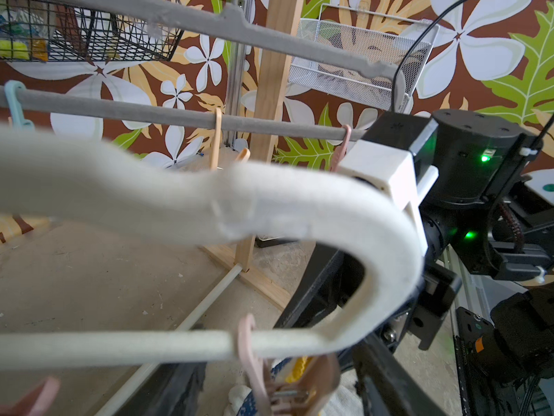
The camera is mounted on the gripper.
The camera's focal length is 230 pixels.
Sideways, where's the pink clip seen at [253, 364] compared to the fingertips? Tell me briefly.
9 mm to the left, approximately.
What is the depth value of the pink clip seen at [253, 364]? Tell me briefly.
71 mm, roughly.
